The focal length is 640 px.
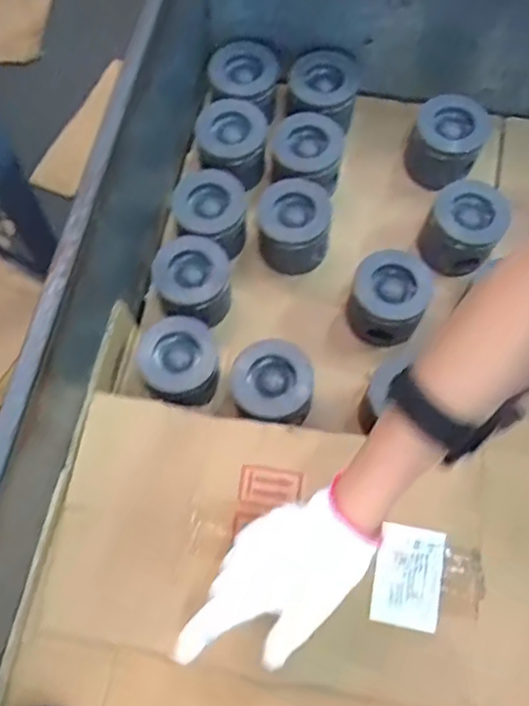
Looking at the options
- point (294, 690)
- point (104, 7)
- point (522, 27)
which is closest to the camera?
point (294, 690)

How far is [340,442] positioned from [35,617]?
34.2cm

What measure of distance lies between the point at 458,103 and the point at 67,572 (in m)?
0.735

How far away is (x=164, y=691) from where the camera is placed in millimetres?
574

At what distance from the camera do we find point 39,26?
156.1 cm

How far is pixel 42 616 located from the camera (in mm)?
589

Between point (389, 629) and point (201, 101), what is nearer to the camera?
point (389, 629)

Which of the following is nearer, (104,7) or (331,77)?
(331,77)

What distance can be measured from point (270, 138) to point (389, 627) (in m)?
0.592

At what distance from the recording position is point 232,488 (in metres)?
0.636

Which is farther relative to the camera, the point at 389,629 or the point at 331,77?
the point at 331,77

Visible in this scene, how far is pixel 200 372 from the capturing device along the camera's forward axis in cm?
72.0

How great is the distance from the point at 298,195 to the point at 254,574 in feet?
1.564

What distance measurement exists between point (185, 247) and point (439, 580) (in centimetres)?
45.7

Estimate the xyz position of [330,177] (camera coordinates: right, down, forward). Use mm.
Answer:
(82, -219, 823)

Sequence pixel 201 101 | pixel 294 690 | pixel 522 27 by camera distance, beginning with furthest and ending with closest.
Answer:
1. pixel 201 101
2. pixel 522 27
3. pixel 294 690

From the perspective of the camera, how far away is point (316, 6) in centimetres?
85.7

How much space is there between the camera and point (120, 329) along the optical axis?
0.719 metres

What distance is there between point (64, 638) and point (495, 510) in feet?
1.408

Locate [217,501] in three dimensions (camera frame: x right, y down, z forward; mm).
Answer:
(-48, 149, 633)

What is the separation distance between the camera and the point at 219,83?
868 mm

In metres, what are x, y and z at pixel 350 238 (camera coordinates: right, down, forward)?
(0.119, -0.157, 0.910)

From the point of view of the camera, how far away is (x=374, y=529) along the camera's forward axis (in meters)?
0.443
